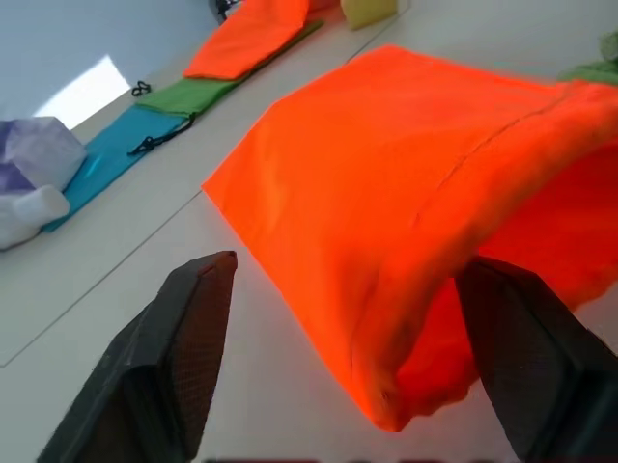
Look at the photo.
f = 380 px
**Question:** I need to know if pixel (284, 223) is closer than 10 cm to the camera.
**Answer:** No

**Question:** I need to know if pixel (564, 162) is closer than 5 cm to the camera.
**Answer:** No

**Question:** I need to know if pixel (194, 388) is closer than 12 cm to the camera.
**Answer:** Yes

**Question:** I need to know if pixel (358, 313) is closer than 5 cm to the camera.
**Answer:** No

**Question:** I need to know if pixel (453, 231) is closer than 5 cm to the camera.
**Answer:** No

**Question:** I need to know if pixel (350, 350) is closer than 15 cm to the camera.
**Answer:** Yes

